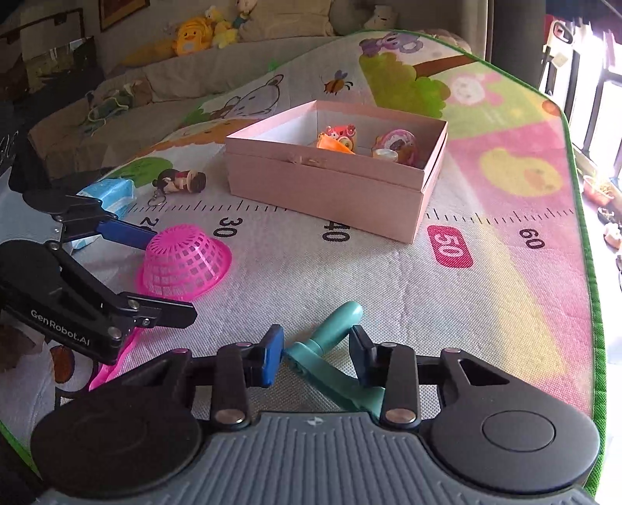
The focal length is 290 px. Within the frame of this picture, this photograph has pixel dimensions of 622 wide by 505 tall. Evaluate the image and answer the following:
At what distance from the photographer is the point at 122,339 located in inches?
4.30

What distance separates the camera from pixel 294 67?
27.15 inches

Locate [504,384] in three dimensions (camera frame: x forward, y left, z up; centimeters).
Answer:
(6.2, -5.2, -3.4)

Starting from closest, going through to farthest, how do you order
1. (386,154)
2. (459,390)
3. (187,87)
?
(459,390), (386,154), (187,87)

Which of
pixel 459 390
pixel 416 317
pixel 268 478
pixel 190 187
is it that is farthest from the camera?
pixel 190 187

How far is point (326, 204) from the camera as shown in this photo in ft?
0.828

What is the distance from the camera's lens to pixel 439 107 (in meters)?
0.437

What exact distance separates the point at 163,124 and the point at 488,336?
1.208 meters

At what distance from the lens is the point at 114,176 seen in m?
0.395

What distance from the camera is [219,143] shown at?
43.9 cm

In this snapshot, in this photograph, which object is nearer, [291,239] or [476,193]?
[291,239]

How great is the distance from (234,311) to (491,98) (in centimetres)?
53.6

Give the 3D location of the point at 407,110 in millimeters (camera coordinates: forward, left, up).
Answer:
(475, -175, 287)

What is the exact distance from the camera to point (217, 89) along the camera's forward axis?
1292 millimetres

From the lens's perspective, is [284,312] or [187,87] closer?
[284,312]

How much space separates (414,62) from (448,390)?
0.626m

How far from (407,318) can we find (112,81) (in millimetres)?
2372

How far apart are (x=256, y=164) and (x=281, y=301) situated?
140 mm

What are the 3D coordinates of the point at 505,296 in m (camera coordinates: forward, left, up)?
(0.188, -0.147, -0.027)

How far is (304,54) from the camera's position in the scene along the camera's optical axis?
68.8 centimetres

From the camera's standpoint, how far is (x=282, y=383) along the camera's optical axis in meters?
0.146

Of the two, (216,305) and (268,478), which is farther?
(216,305)

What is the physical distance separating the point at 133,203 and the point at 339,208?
26.1 centimetres
